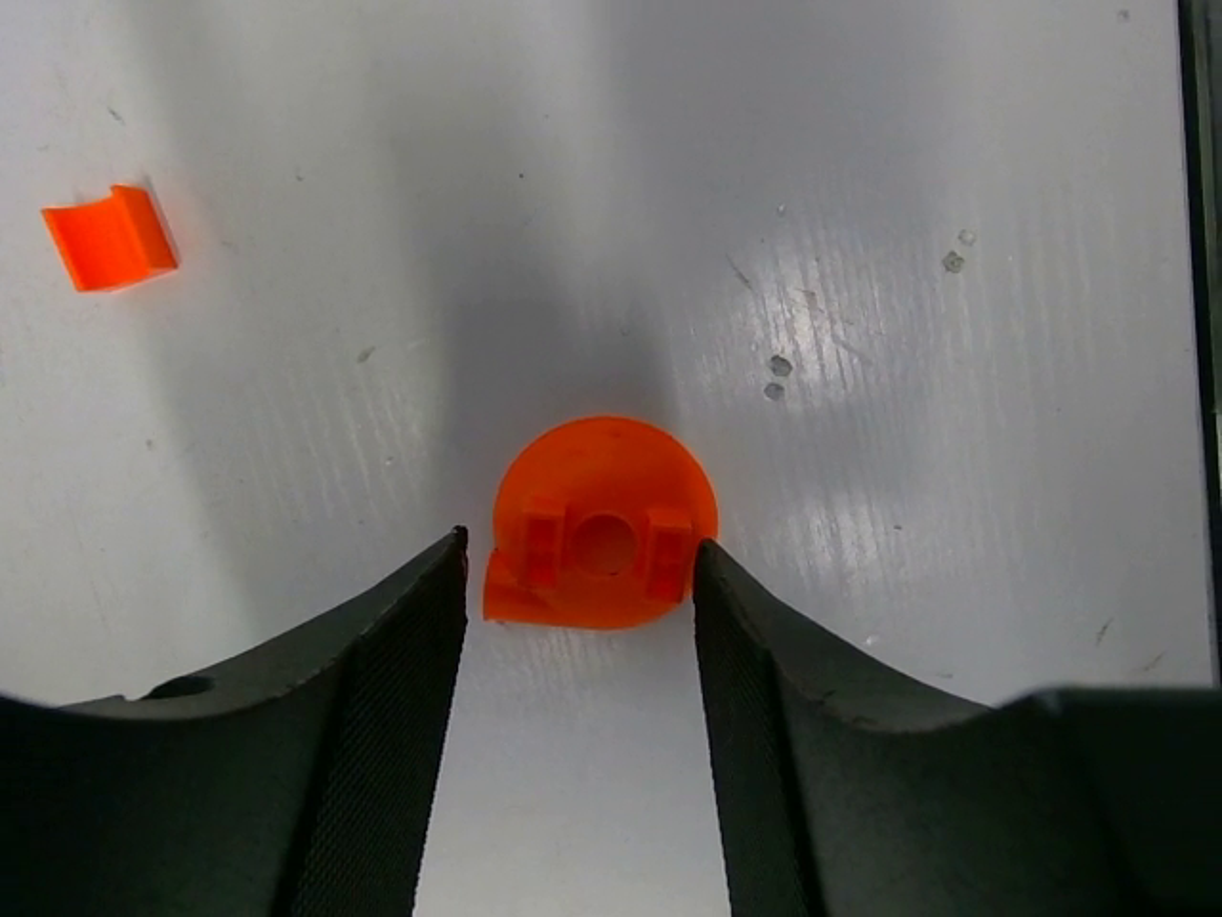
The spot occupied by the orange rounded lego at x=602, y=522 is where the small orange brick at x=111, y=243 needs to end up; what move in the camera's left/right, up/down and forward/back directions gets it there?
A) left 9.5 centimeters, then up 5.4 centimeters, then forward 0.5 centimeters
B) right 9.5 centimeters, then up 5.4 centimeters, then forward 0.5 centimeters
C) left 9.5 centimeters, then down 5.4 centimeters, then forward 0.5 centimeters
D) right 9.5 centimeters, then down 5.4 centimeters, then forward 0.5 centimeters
D
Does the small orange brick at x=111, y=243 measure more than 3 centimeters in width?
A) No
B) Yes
A
